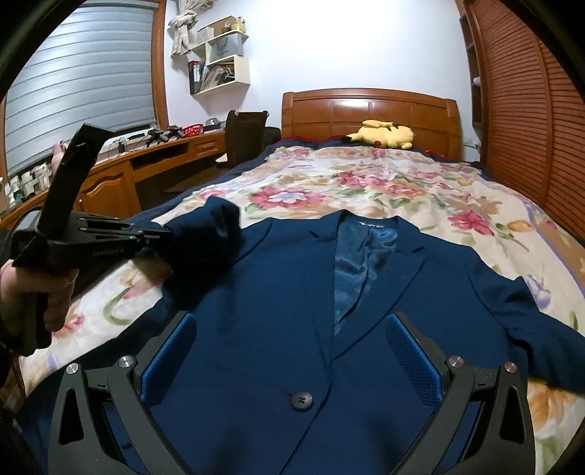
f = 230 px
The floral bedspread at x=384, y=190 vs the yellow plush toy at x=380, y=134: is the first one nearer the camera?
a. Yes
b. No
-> a.
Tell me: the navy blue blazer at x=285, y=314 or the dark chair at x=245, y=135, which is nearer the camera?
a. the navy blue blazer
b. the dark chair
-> a.
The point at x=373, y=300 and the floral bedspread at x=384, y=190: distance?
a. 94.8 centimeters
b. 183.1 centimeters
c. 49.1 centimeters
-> c.
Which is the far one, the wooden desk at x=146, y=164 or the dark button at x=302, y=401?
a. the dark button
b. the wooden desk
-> b.
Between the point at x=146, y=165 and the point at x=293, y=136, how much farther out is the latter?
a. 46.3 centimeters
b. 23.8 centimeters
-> a.
